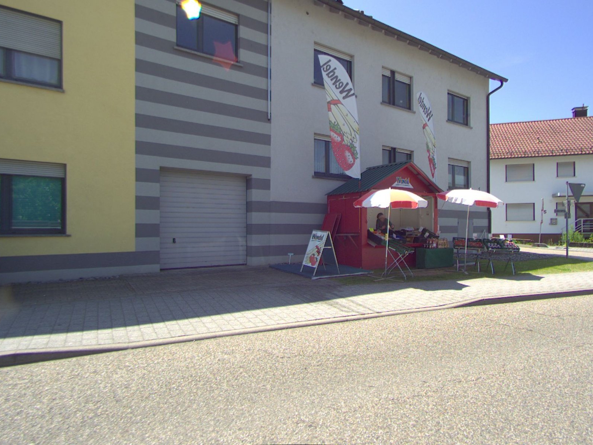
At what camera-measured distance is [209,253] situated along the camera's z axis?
9.83 metres

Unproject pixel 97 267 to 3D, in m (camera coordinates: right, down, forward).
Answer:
(-4.35, 0.94, 8.02)

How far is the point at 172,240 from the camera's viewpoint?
9305mm

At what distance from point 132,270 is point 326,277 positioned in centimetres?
443

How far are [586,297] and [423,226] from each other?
17.2 feet

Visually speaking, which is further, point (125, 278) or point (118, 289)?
point (125, 278)

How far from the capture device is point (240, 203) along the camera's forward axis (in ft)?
34.0

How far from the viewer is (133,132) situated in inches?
335

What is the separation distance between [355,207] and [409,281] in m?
2.57

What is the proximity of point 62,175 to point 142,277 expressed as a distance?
2638mm

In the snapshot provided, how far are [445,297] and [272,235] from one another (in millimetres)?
5222

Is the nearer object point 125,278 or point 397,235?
point 125,278

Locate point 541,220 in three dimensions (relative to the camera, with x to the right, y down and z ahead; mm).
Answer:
(17533, -105, 25911)

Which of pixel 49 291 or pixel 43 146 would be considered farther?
pixel 43 146

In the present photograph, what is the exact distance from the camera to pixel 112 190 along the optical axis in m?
8.20

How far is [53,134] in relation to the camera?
25.1ft

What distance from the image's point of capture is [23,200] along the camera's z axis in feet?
24.8

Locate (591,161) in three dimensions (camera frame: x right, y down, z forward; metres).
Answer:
(20.40, -4.07, 25.06)

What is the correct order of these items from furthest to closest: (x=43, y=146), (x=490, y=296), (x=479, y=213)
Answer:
1. (x=479, y=213)
2. (x=43, y=146)
3. (x=490, y=296)

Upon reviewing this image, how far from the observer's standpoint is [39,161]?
763 cm

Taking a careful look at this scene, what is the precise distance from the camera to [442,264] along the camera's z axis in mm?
10870

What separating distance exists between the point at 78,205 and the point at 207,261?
3.28 m

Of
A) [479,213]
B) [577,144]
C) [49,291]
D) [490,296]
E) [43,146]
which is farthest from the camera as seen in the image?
[577,144]
